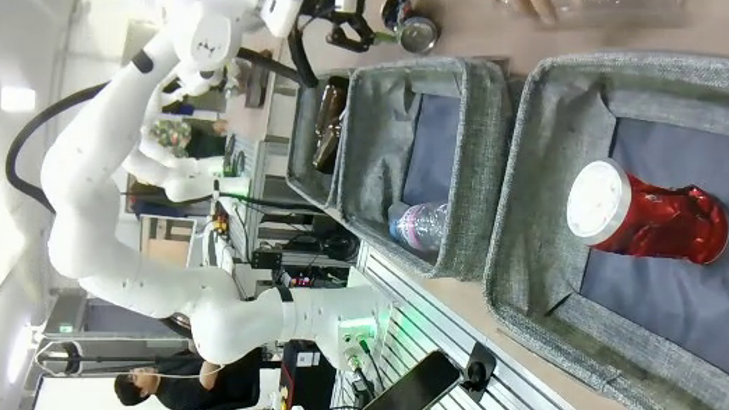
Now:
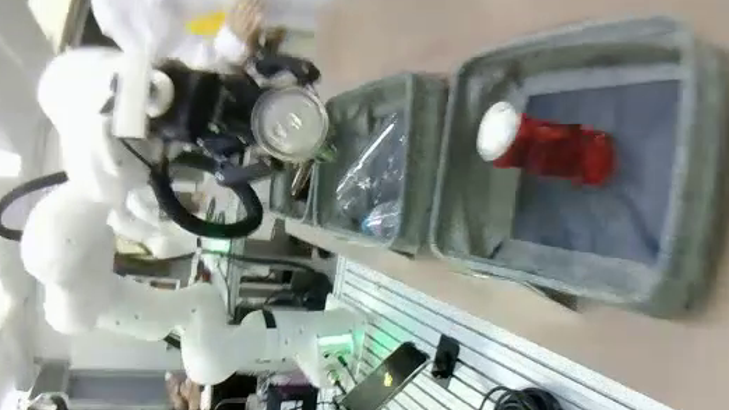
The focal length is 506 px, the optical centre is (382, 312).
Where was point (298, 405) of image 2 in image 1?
[315, 356]
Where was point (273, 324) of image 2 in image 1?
[289, 298]
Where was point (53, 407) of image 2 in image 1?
[65, 355]
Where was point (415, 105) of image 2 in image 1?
[469, 105]
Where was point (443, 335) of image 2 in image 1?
[478, 343]
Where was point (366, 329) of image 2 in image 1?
[391, 313]
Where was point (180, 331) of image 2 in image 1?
[189, 310]
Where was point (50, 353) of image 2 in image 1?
[67, 285]
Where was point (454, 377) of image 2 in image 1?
[487, 392]
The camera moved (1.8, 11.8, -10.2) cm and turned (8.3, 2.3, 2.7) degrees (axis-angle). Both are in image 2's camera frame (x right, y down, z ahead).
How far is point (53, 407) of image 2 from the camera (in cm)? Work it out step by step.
Same point in image 1: (65, 355)
Lens distortion: too large to triangulate
Depth by eye ≈ 209.5 cm
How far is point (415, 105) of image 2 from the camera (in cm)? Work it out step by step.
Same point in image 1: (469, 105)
Lens distortion: too large to triangulate
Depth by eye ≈ 56.2 cm
